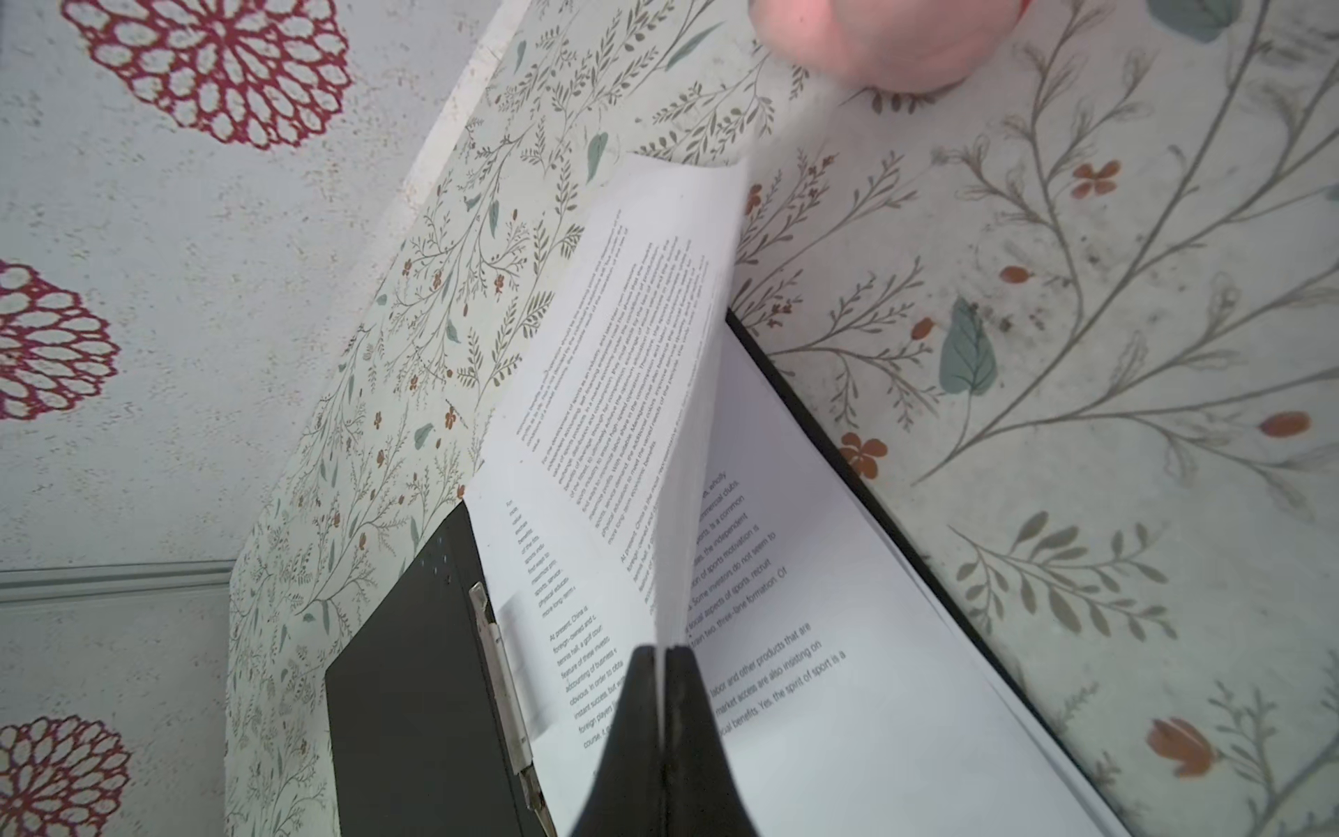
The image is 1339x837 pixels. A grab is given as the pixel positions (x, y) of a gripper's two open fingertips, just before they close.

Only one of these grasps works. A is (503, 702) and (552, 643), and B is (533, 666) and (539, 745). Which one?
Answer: A

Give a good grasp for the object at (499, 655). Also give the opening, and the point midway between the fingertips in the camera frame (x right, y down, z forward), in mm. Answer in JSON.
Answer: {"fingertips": [[515, 598], [556, 781]], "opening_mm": 89, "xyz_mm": [-72, 141, 256]}

